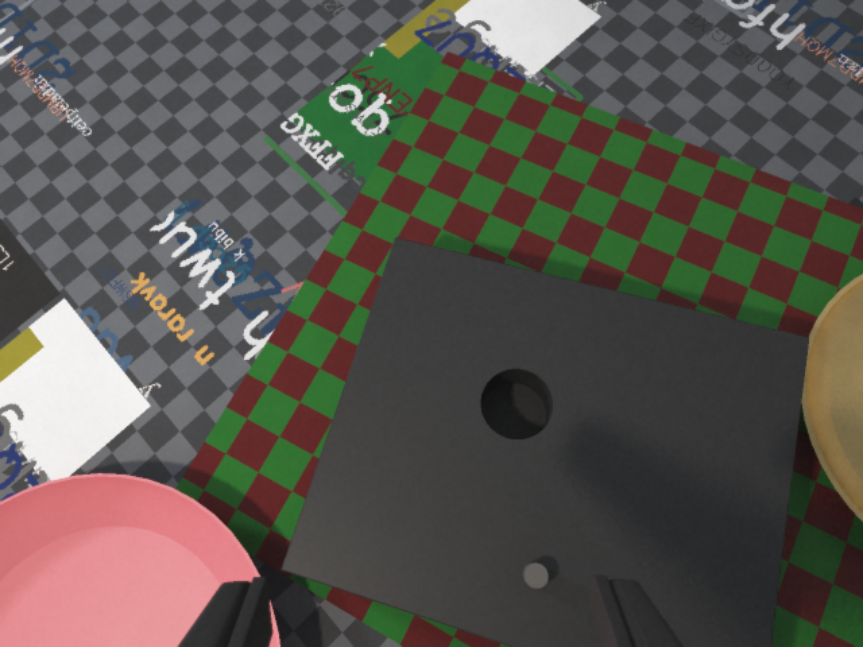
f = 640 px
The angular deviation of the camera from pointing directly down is 19°.
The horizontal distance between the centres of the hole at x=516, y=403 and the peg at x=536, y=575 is 2 inches.
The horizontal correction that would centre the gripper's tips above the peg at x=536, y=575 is 1 inch.
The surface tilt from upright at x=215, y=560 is 53°.
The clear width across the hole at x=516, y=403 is 1 inch.
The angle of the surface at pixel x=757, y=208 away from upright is 90°.
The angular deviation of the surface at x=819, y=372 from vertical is 59°.
